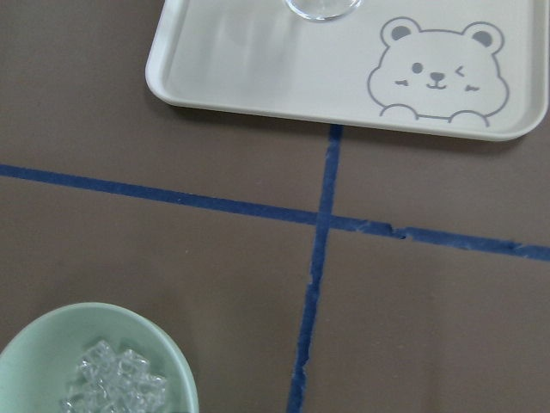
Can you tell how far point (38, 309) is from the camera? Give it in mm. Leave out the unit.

306

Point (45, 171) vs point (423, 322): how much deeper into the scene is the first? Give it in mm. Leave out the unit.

71

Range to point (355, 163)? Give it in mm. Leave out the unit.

300

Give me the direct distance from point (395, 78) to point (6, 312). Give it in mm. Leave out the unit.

355

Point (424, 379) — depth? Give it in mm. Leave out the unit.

257

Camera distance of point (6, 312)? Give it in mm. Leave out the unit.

309

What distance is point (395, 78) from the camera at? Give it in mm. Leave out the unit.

312

